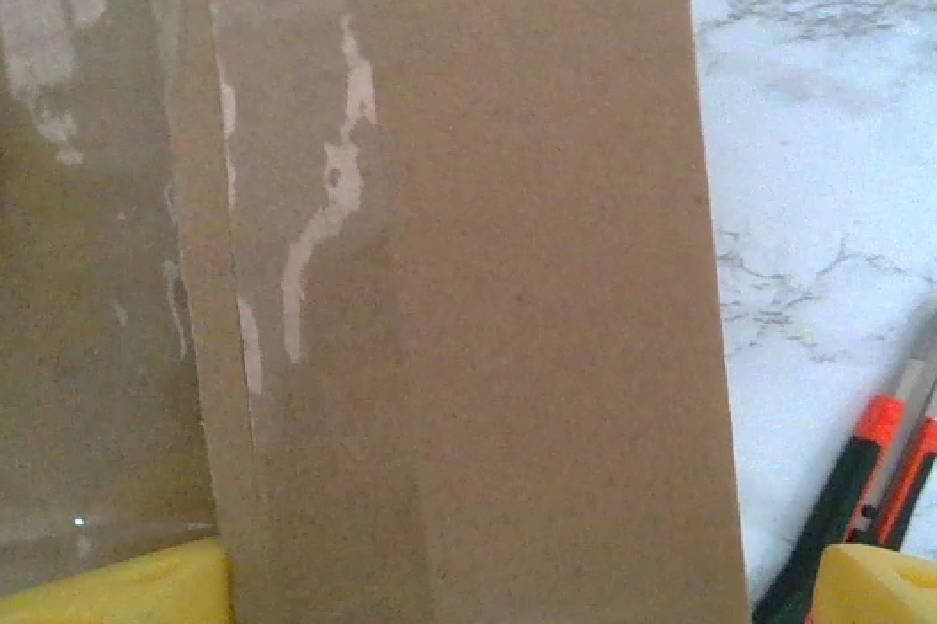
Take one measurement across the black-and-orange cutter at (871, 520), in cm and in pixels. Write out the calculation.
Physical size ≈ 3.4 cm
Opposite edges: (820, 498), (904, 535)
Size in the image = √((904 - 820)² + (535 - 498)²) = 92 px
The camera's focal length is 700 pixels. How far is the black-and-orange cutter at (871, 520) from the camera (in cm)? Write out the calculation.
Depth = focal length · physical size / size in the image = 700 · 3.4 / 92 = 25.9 cm
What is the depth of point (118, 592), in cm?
7.4
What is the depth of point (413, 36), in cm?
8.4
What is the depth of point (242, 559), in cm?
8.6
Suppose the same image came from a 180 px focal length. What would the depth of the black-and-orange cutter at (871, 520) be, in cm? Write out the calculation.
Depth = focal length · physical size / size in the image = 180 · 3.4 / 92 = 6.7 cm
